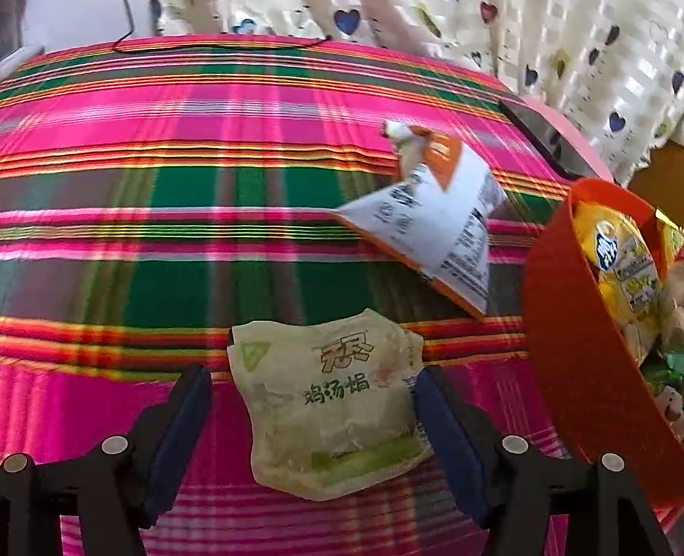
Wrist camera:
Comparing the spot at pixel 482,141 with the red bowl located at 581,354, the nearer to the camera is the red bowl located at 581,354.
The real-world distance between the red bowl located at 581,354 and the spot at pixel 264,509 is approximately fourteen centimetres.
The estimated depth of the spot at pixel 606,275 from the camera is fifteen centimetres.
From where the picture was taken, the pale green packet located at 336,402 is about eleven centimetres away.
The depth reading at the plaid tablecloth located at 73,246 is fifteen centimetres.
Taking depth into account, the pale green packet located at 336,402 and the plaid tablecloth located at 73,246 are fifteen centimetres apart.
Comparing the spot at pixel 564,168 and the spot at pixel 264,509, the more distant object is the spot at pixel 564,168.
